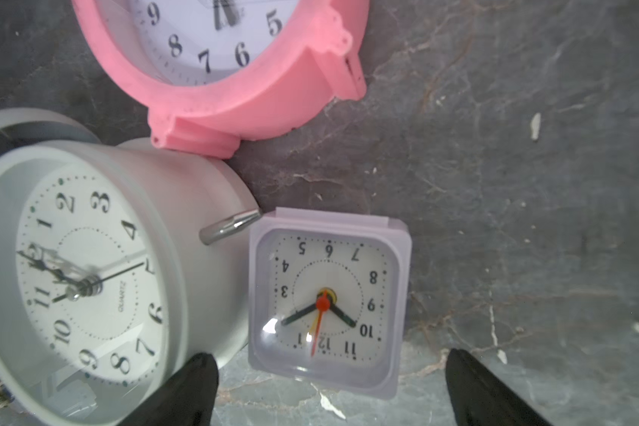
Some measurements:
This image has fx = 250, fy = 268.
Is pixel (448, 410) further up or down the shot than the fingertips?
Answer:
Pixel (448, 410) is further down in the shot.
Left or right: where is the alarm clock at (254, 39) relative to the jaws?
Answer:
The alarm clock at (254, 39)? left.
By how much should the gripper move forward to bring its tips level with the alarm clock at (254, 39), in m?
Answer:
0.047 meters forward.
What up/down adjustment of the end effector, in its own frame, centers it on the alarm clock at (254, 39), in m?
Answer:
You'd move 0.101 meters up.
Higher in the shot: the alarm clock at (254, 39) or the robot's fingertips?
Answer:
The alarm clock at (254, 39) is higher in the shot.
